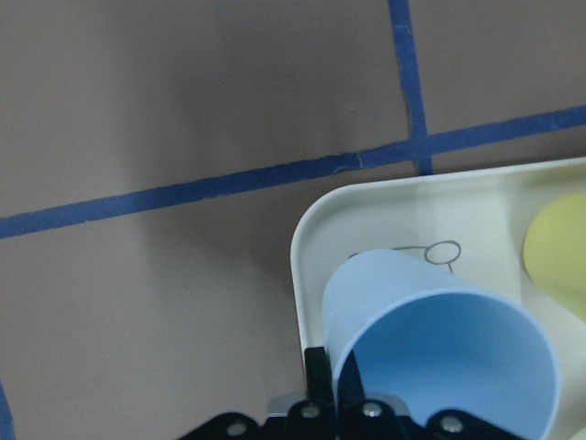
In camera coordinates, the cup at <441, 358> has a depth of 7 inches.
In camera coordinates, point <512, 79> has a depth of 8 inches.
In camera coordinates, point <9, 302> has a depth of 8 inches.
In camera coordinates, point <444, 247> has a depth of 9 inches.
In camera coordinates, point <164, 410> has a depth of 9 inches.
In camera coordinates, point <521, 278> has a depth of 9 inches.
